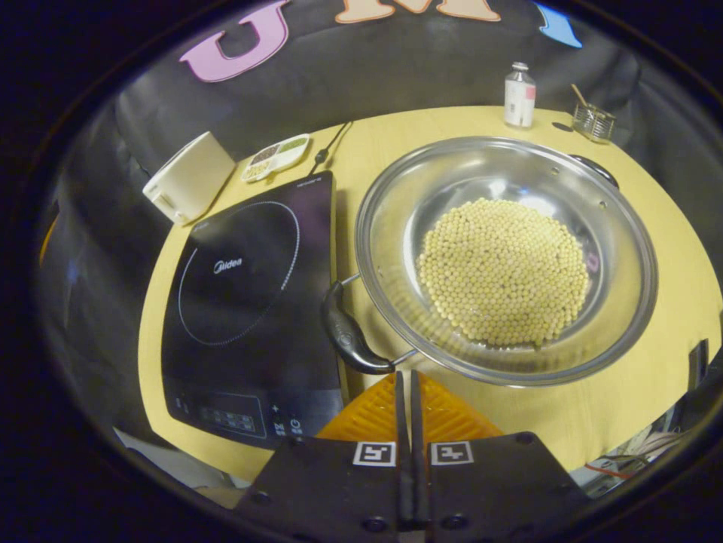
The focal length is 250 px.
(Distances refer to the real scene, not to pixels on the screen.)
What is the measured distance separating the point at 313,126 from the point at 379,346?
56.6cm

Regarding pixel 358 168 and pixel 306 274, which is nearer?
pixel 306 274

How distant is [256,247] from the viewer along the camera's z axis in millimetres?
243

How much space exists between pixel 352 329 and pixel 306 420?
8.8cm

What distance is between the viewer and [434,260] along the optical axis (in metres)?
0.229

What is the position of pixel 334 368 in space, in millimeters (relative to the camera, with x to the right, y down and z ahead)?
(-22, 79, 162)

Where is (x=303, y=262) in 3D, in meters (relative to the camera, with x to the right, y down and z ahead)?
(-0.053, -0.010, 0.218)

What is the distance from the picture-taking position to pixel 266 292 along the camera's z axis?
0.211 meters

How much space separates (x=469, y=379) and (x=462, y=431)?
113mm

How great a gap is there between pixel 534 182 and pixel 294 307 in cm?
29.5

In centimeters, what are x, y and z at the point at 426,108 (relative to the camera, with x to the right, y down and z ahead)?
(13.5, -45.4, 44.9)

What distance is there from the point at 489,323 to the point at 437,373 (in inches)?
2.65

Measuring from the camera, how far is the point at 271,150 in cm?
46.6

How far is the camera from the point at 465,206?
0.247m

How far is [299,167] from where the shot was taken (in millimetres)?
407

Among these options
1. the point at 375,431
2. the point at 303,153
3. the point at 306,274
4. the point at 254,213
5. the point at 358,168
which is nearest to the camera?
the point at 375,431

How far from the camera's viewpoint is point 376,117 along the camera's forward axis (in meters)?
0.471

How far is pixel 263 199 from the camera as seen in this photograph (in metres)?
0.285

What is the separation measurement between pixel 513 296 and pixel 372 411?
0.169m

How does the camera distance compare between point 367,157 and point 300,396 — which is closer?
point 300,396

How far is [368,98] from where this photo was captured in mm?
422

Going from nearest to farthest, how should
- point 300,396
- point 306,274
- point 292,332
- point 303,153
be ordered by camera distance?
point 300,396 → point 292,332 → point 306,274 → point 303,153

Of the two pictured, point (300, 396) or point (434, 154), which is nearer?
point (300, 396)
